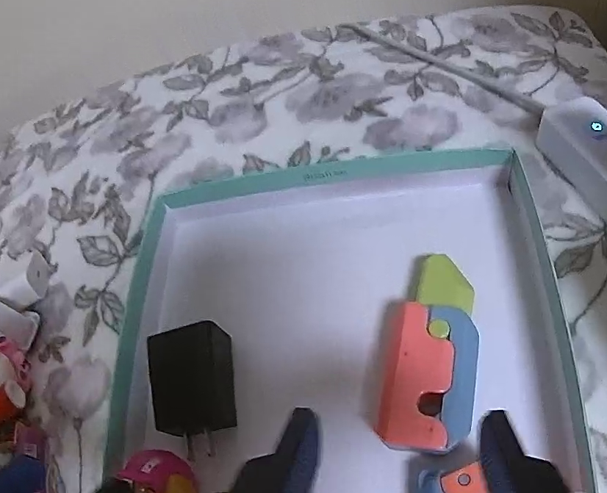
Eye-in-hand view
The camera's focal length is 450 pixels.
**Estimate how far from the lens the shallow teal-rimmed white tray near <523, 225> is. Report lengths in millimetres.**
231 mm

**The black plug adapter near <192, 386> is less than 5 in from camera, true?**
no

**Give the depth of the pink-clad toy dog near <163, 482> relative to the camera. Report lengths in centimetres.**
18.1 cm

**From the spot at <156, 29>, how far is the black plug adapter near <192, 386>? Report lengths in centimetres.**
40.6 cm

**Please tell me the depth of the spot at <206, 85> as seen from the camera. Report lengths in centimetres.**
41.4 cm

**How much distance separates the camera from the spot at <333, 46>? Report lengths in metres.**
0.399 m

